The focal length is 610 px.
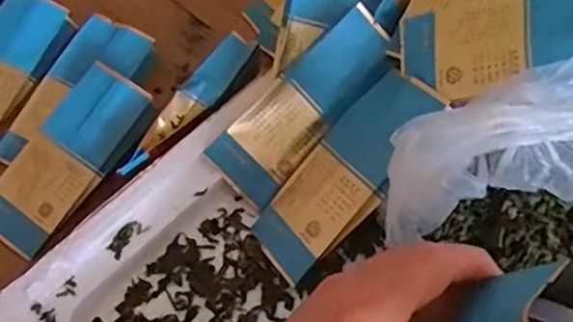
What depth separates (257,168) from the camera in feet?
1.226

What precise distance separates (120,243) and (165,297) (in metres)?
0.041

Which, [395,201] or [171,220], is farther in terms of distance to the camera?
[171,220]

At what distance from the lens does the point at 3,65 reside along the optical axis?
17.64 inches

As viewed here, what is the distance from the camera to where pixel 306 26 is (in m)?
0.379

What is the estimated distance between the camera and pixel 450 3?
0.347 metres

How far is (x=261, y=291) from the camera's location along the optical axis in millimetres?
353

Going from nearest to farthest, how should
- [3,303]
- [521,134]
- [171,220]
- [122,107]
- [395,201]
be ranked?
[521,134], [395,201], [3,303], [171,220], [122,107]

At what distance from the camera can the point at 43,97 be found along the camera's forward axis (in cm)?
42.9

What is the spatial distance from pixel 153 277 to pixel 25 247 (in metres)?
0.094

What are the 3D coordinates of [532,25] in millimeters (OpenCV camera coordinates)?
(126, -69, 314)

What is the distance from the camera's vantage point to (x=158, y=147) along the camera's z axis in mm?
368

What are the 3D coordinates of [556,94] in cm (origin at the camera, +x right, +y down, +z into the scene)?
(12.0, -2.9, 27.4)

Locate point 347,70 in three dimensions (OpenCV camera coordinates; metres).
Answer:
(0.037, -0.054, 0.368)

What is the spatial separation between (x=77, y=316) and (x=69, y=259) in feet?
0.102

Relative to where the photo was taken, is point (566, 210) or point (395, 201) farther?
point (566, 210)

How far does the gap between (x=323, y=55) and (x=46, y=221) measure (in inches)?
7.97

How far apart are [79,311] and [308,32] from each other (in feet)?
0.688

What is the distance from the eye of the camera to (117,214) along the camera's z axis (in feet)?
1.148

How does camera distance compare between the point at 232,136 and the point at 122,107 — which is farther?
the point at 122,107

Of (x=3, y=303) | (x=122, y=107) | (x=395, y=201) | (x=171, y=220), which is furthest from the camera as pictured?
(x=122, y=107)

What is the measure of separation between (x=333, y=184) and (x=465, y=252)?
3.91 inches

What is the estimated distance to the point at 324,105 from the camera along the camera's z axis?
0.371 meters
